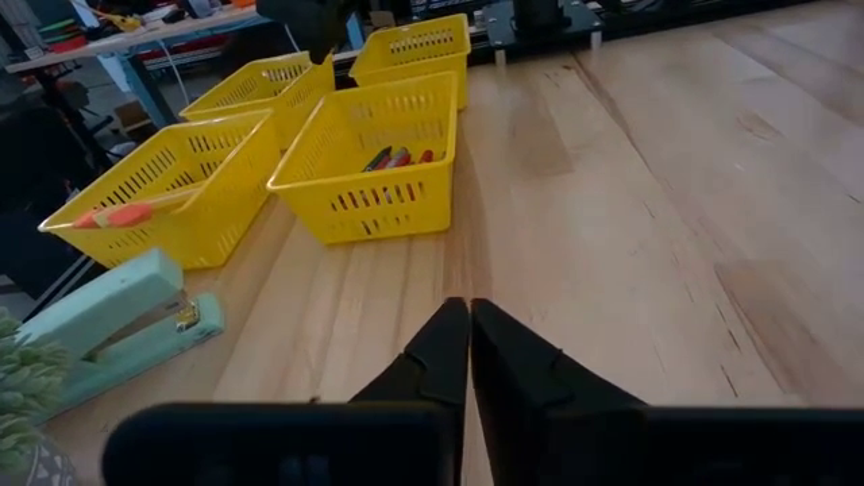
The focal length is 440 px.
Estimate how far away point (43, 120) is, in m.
1.752
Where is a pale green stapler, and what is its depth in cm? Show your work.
Location: (127, 321)
Edges: (90, 282), (137, 373)
Span in pixels = √((137 − 90)² + (373 − 282)²) = 102 px
Real span ≈ 5.5 cm
Distance = focal length × real span ÷ span in pixels = 440 × 5.5 ÷ 102 = 23.7 cm
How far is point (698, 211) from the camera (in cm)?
25.3
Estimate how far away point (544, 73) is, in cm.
46.3
